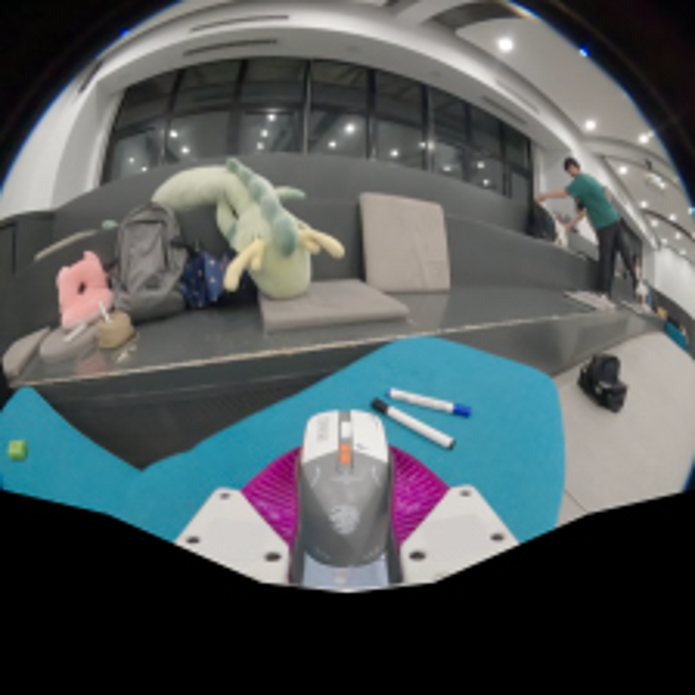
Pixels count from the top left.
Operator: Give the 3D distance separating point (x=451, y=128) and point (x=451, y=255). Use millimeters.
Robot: 2550 millimeters
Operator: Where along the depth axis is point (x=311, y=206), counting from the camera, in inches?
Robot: 40.9 inches
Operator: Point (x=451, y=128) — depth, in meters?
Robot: 2.357 meters
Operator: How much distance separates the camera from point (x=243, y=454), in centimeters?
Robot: 32.1 centimeters
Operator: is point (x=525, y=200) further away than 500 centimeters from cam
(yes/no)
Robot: no
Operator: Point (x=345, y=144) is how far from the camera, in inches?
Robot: 85.5 inches
